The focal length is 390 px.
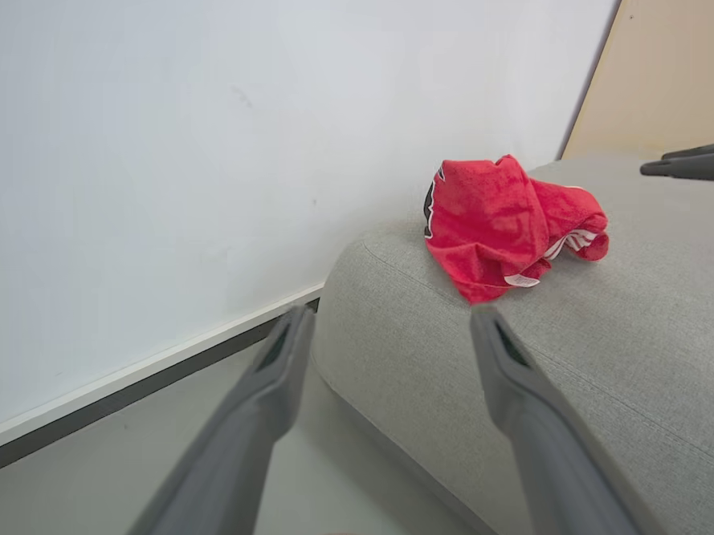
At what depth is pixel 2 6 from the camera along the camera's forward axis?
351mm

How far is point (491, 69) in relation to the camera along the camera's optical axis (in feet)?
3.094

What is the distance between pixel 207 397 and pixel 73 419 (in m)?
0.186

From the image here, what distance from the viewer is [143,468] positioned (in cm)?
55.1

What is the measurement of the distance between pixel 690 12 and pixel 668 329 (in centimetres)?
140.5

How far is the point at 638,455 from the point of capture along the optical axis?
300 millimetres

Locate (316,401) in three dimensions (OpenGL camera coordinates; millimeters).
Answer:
(-69, -234, -678)

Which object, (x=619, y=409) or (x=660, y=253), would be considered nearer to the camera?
(x=619, y=409)

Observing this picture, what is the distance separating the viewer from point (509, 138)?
118.2 centimetres

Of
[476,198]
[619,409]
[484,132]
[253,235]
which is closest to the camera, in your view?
[619,409]

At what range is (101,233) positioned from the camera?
498 millimetres

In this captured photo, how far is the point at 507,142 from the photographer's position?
1.190 m

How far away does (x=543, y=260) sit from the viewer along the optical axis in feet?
1.381

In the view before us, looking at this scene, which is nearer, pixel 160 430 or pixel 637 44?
pixel 160 430

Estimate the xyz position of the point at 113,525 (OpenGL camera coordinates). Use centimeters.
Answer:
(-30.6, -32.5, -48.0)

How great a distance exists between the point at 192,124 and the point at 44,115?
155 millimetres

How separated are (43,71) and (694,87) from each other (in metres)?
1.690

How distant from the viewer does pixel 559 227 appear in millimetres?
387

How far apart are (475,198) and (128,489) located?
0.585 metres

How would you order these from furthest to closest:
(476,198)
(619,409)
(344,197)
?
(344,197), (476,198), (619,409)

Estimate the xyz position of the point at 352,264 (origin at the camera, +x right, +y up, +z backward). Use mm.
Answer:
(-4, 4, -502)

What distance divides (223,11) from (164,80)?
111 mm

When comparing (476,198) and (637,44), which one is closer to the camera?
(476,198)
